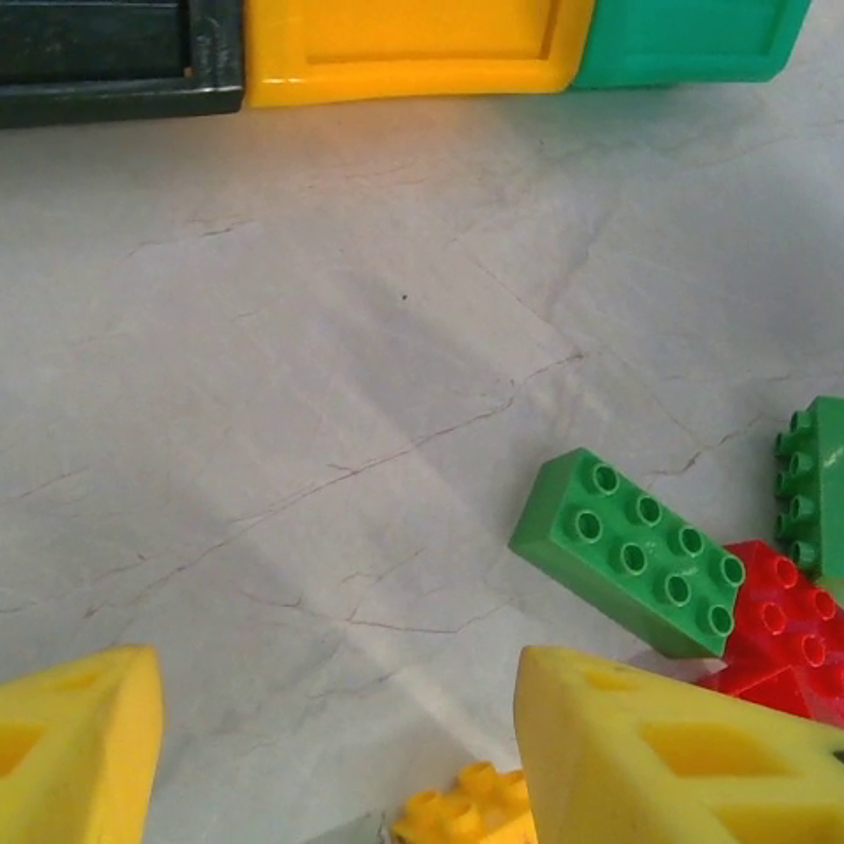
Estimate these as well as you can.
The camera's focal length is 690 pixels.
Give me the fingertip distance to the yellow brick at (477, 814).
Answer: 0.083 m.
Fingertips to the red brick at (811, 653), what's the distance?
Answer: 0.178 m.
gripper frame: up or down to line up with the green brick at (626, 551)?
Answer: Down.
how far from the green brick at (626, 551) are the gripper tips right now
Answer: 0.127 m.
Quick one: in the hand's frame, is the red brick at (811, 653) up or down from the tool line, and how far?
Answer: Down 0.075 m.
